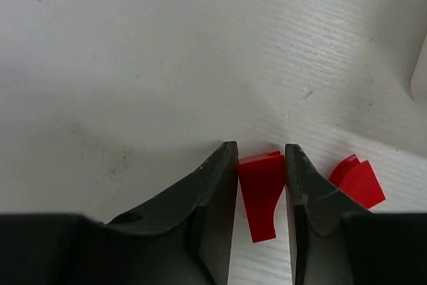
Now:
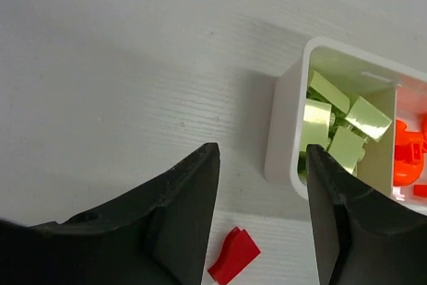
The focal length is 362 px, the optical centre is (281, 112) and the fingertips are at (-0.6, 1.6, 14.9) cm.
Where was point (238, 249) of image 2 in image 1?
[354, 188]
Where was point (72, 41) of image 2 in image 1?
out of view
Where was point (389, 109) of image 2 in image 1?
out of view
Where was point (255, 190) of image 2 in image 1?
[391, 109]
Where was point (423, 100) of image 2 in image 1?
out of view
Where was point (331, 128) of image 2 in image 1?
out of view
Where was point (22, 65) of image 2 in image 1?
out of view
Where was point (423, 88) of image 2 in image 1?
out of view
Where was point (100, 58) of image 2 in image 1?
out of view
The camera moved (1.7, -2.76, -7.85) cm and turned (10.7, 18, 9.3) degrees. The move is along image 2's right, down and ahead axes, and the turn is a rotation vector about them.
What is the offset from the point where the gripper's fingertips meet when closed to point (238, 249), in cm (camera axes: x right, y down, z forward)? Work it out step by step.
Same point in image 1: (354, 188)
Lens distortion: small
Corrected for the turn = (354, 188) rotated by (-10.7, -18, -9.3) degrees = (258, 256)
Shift in x = 258 - 238 = 20 px
Pixels from centre = 258 - 281 = -23 px
Depth = (focal length * move right - pixels from centre * move ahead) / shift = (362 * 1.7 - (-23) * (-7.85)) / 20 = (615.4 - 180.55) / 20 = 434.85 / 20 = 21.7 cm
Right of the camera = (x - centre x) * depth / focal length = (238 - 281) * 21.7 / 362 = -2.6 cm
Down from the camera = (y - centre y) * depth / focal length = (249 - 112) * 21.7 / 362 = 8.2 cm
Offset = (right, down, depth) - fingertips = (-2.6, 8.2, 21.7) - (-0.6, 1.6, 14.9) = (-2.0, 6.6, 6.8) cm
If I closed now, would that point be between the fingertips? no
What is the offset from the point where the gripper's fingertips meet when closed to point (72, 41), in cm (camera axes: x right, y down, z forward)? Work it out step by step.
Same point in image 1: out of view, so can't triangulate
Estimated depth ~ 21.5 cm
Right of the camera ~ -12.6 cm
Down from the camera ~ -4.3 cm
Offset = (right, down, depth) - fingertips = (-12.6, -4.3, 21.5) - (-0.6, 1.6, 14.9) = (-12.0, -5.9, 6.6) cm
If I closed now, would that point be between the fingertips? no
